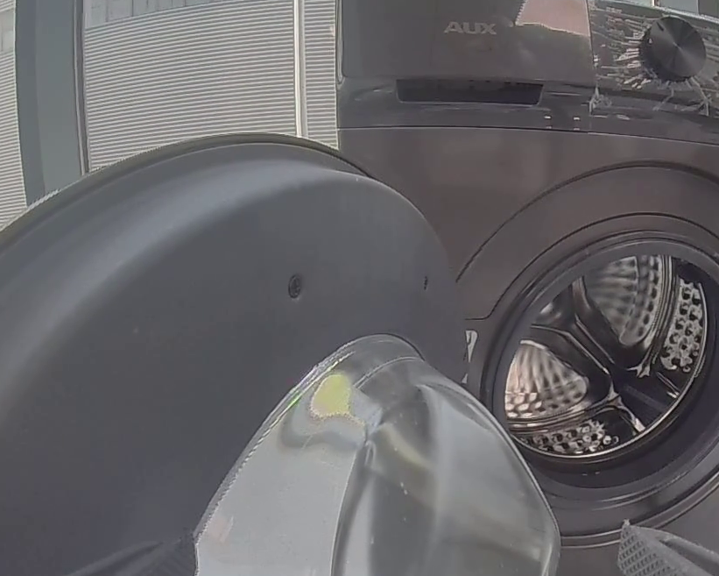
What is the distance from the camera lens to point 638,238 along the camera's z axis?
1.280 ft

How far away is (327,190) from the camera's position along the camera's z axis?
0.567ft

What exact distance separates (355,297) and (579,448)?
511 millimetres

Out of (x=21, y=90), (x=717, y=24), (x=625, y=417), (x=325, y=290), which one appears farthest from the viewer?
(x=21, y=90)

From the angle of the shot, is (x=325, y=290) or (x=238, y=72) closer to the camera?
(x=325, y=290)

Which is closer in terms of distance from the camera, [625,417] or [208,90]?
[625,417]

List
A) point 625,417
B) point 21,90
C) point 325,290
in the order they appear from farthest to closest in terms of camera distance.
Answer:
point 21,90 → point 625,417 → point 325,290

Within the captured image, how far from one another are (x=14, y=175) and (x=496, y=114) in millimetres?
1095

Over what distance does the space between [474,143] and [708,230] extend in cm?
26.4

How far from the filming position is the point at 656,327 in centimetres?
71.6

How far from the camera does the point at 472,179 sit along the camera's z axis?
380 mm

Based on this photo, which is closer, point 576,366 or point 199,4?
point 576,366

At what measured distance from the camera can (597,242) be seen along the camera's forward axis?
39.4cm

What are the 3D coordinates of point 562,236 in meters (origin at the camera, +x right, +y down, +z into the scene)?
(0.187, -0.049, 0.395)

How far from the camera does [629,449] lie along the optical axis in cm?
52.0

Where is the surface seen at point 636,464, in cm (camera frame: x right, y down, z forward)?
(35.4, 22.7, 49.9)

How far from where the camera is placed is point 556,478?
1.583 feet

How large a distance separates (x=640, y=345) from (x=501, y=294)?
1.655 ft

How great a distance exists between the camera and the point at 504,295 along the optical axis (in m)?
0.414

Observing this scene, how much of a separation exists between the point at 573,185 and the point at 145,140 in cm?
99.3

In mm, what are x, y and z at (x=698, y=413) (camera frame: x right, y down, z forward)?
(428, 157, 474)

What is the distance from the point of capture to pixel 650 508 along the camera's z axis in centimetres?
47.7

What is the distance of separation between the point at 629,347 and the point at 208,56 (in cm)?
108.6
